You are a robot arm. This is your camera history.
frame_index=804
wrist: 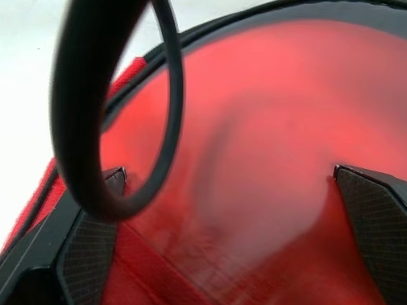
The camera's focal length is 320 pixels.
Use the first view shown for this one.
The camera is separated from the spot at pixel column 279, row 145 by 4.2 inches.
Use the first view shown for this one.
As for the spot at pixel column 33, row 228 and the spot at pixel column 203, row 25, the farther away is the spot at pixel column 203, row 25.
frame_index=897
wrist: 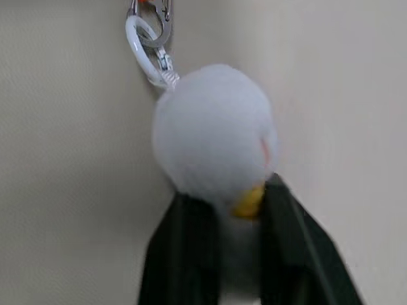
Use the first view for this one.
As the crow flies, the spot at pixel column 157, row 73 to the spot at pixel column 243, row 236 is 2.5 inches.
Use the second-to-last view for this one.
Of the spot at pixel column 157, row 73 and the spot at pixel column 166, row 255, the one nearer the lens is the spot at pixel column 166, row 255.
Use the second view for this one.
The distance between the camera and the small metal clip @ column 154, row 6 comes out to 4.0 inches.
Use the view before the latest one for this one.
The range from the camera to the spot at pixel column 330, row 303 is 3.5 inches.
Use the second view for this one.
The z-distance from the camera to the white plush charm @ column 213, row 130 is 2.8 inches.
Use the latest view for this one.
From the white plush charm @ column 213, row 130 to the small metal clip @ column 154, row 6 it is 2.2 inches.
